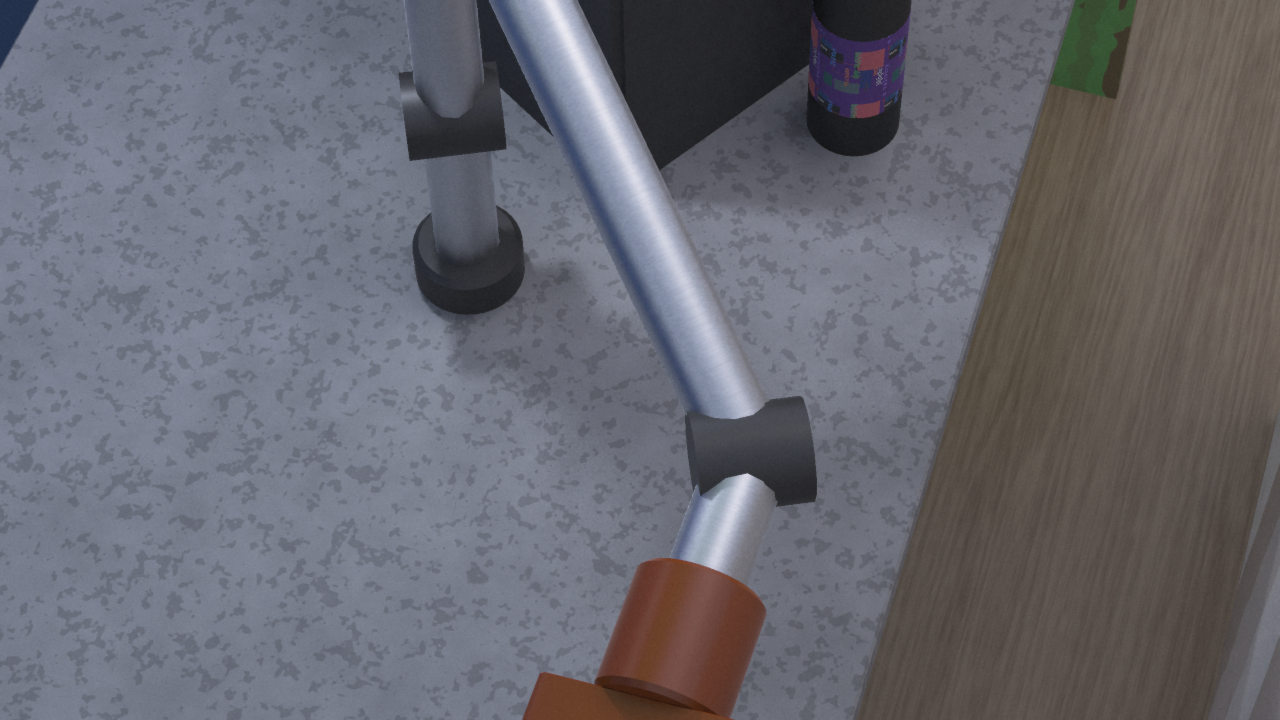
1. Please tell me the depth of point x=96, y=510 as seen from the camera. A rough figure will do.
Around 1.7 m
2. Give the depth of point x=139, y=168 relative to the camera. A rough figure will do.
Around 1.8 m
3. dist point x=96, y=510 to point x=552, y=693? A rough figure will do.
Around 0.5 m
4. Camera-to-point x=384, y=79 range? A rough figure will do.
Around 1.9 m
5. How much more distant than point x=552, y=693 is point x=673, y=141? A rough figure will do.
Around 0.5 m
